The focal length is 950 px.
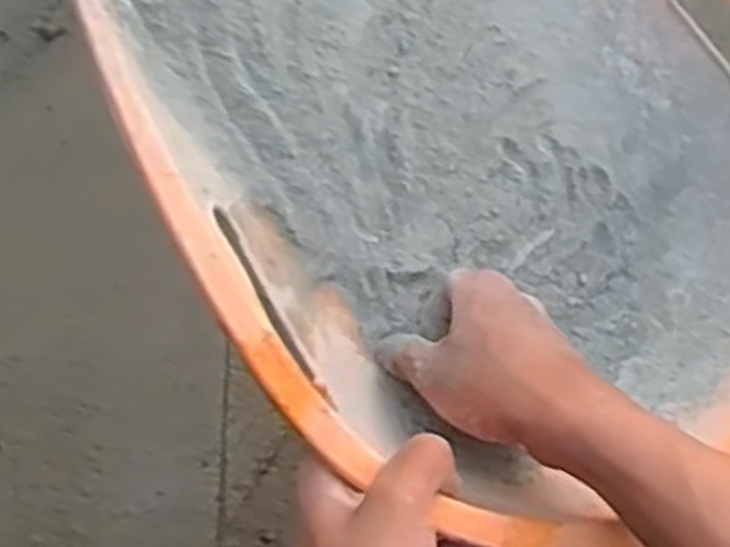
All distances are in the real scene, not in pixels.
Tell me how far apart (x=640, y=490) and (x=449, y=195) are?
0.24 m

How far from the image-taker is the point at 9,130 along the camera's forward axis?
1007mm

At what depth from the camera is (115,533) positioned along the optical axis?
0.86 metres

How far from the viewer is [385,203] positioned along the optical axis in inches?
20.92

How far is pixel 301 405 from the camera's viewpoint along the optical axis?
0.39 m

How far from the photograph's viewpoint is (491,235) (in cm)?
56.6

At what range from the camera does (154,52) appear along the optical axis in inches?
17.94

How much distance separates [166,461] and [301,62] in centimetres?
48.4

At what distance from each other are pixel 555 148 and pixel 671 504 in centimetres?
30.1

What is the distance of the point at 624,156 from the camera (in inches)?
24.14

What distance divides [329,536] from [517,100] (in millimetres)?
321

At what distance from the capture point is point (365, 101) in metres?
0.53

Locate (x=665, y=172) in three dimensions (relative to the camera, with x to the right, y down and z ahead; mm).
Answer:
(201, -68, 610)

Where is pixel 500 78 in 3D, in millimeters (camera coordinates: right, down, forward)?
(85, -121, 577)

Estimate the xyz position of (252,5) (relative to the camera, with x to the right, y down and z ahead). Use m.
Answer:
(-0.055, -0.137, 0.489)

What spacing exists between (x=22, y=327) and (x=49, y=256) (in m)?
0.07

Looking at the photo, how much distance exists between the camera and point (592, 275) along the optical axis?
60.1 centimetres

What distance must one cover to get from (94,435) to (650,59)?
588mm
